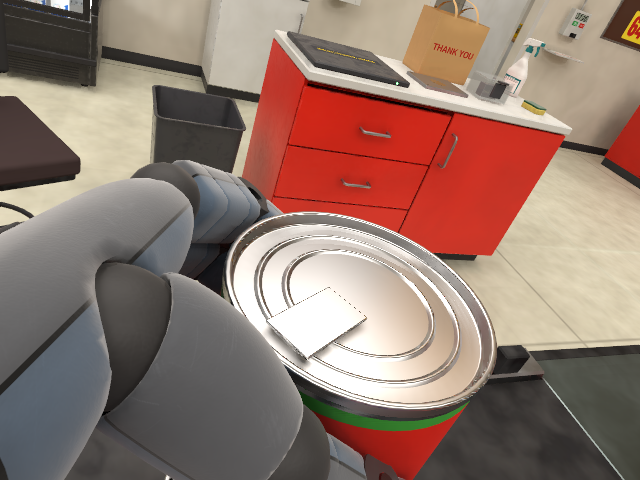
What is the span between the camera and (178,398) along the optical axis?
0.224 feet

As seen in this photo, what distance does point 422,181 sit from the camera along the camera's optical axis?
2047mm

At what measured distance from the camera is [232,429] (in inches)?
2.87

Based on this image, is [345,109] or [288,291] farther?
[345,109]

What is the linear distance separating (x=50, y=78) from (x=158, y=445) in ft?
11.140

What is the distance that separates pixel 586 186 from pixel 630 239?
3.273 feet

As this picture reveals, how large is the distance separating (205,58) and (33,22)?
119.9 cm

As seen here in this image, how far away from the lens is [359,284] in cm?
13.5

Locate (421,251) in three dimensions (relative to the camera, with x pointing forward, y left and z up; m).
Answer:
(0.155, -0.034, -0.004)

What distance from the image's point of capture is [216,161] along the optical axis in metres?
1.815

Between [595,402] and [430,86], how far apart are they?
1522mm

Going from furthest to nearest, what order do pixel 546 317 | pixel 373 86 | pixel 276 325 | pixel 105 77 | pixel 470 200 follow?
pixel 105 77, pixel 546 317, pixel 470 200, pixel 373 86, pixel 276 325

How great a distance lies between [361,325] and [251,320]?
0.029m

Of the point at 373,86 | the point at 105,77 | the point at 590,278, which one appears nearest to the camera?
the point at 373,86

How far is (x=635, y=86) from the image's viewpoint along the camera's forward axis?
528.2cm

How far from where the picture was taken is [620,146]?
205.57 inches

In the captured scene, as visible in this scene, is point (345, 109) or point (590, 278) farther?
point (590, 278)

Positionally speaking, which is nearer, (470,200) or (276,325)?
(276,325)

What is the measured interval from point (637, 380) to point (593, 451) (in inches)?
8.18

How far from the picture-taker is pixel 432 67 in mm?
2069

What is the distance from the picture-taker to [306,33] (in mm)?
3837

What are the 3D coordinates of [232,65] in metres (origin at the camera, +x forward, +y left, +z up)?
(3.383, 0.637, 1.271)

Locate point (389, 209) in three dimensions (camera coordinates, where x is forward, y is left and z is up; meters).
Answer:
(2.083, -0.312, 0.137)
